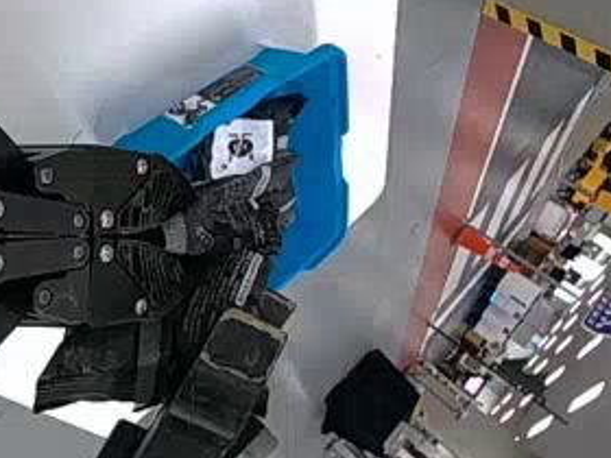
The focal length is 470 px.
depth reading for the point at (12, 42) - 0.31 meters
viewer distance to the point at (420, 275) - 4.81 meters
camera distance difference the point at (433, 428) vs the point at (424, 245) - 2.44 meters
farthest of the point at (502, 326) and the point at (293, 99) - the point at (502, 326)
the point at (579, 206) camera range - 8.40 meters
